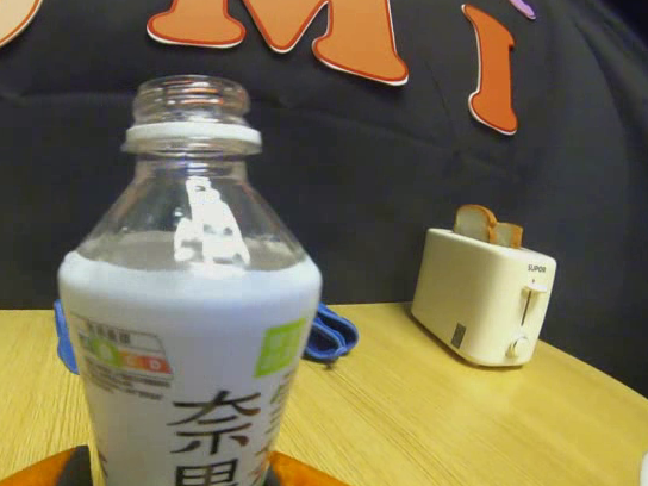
### Give me the direct distance from pixel (382,336) to pixel (245,410). (in centimeters) Number only.
46.9

### Camera-wise, pixel (245,410) or pixel (369,346), which is closer?
pixel (245,410)

### depth of pixel (382,336) relative to pixel (211,38), how much more
(in centimeters) Number only.
13.5

### Please compare pixel (432,228) and pixel (150,173) and say which is nearer to the camera.
pixel (150,173)

### Find the distance between pixel (313,220) and the camera. (in centimeters) Number only.
53.2

### Please give distance of pixel (369,346) from pixel (432,228). (in centimeters) Number only.
26.0

